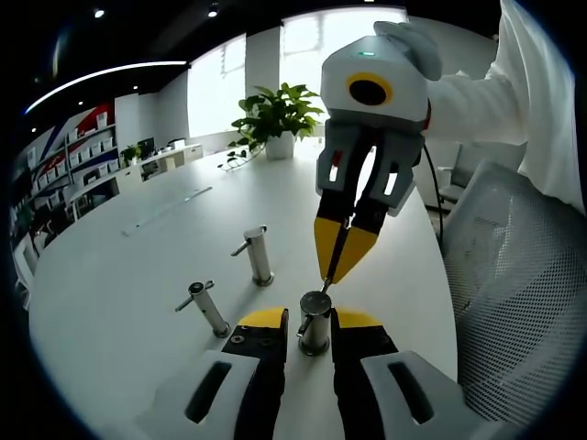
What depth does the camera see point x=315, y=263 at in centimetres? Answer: 23.9 cm.
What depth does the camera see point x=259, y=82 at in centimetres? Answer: 218.4 cm.
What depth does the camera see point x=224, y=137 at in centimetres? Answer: 290.1 cm.
